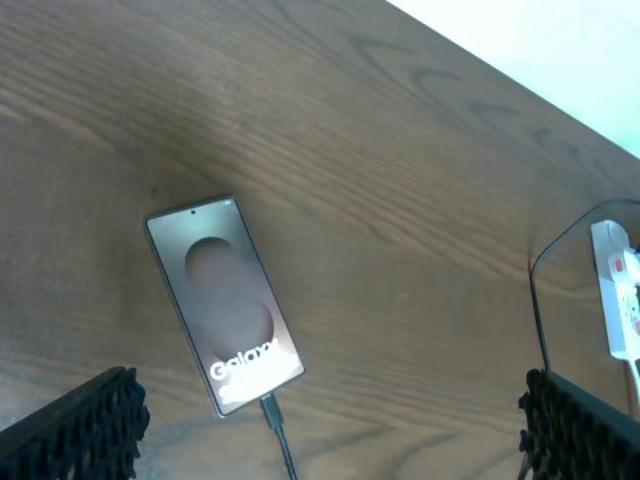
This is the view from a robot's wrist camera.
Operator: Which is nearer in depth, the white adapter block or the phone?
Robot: the phone
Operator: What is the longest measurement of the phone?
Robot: 0.159 meters
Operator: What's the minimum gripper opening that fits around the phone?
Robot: 0.074 meters
